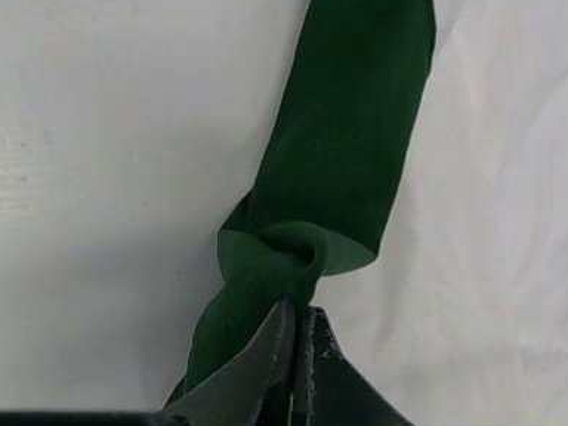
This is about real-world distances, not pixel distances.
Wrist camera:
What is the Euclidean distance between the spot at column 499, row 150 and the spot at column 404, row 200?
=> 0.087 metres
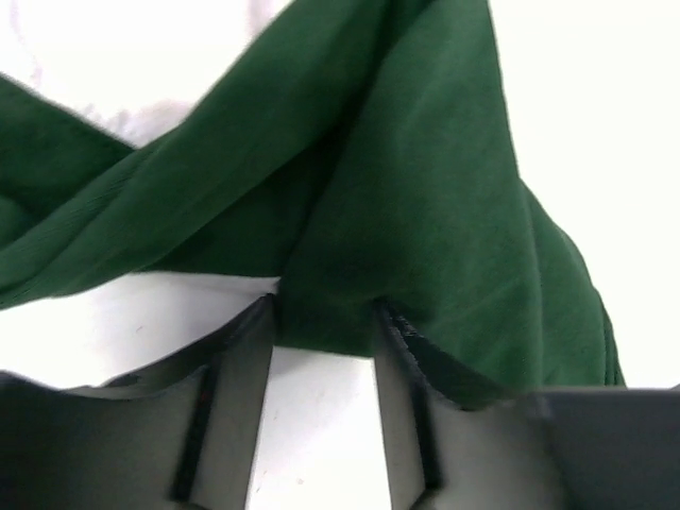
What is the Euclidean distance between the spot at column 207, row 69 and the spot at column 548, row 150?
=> 0.163 metres
